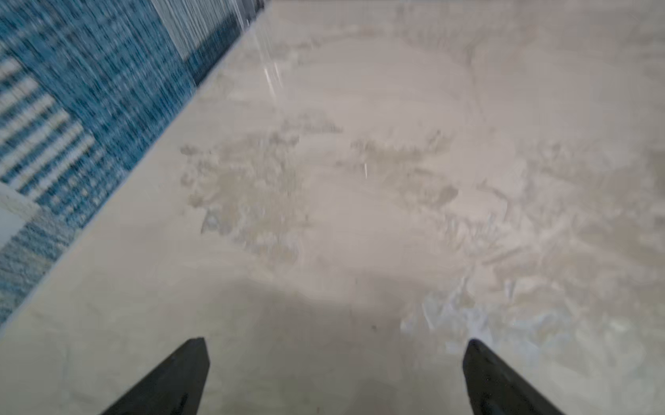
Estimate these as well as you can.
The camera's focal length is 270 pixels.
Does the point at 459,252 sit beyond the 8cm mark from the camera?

Yes

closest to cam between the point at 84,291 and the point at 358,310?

The point at 358,310

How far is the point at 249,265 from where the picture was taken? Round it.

17cm

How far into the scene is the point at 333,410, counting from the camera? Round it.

12cm

